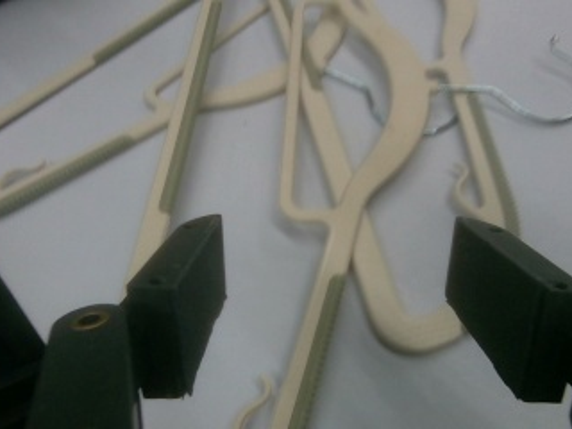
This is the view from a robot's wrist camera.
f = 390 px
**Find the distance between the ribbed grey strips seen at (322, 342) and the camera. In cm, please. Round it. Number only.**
15

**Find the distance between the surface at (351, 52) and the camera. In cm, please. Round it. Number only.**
23

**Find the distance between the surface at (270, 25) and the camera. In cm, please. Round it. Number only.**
25

